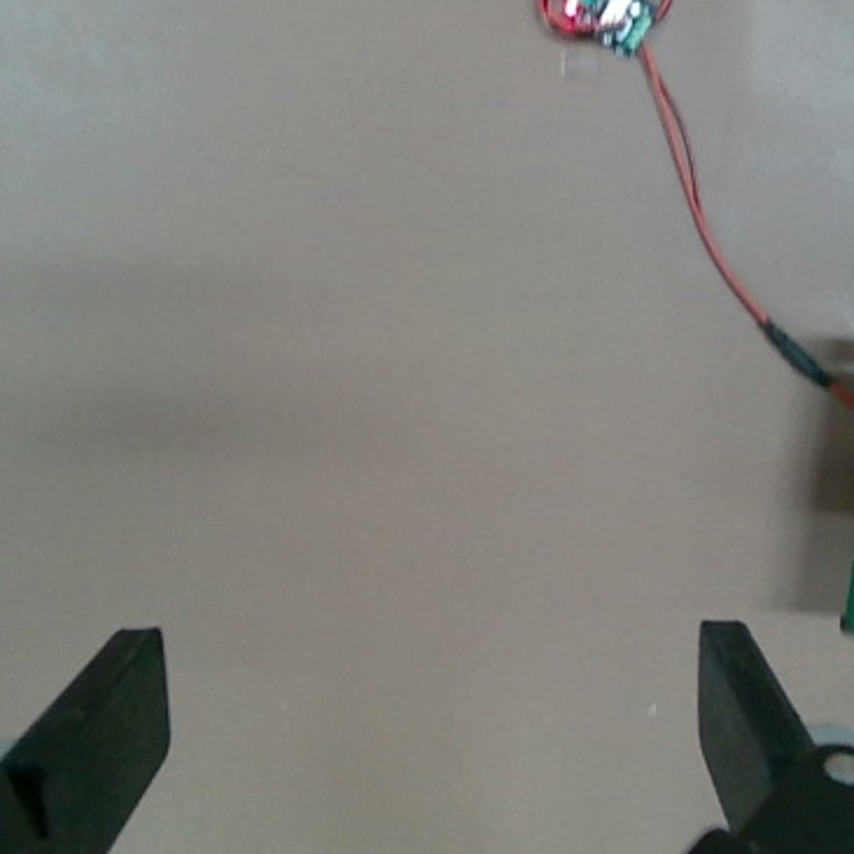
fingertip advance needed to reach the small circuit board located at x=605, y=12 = 16 inches
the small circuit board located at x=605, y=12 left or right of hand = right
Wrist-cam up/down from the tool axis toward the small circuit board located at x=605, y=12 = up
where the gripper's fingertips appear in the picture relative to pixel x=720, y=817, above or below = above
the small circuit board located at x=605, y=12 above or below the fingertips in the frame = above
